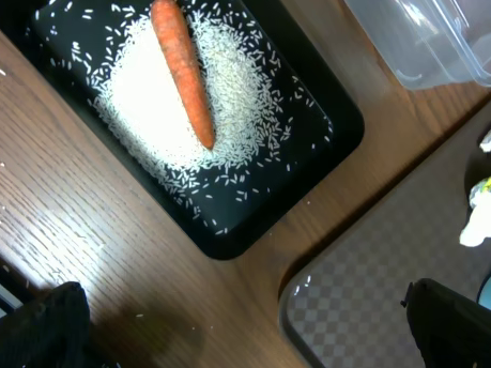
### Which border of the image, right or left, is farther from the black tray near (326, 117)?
left

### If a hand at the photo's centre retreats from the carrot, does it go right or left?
right

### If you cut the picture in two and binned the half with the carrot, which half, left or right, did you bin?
left

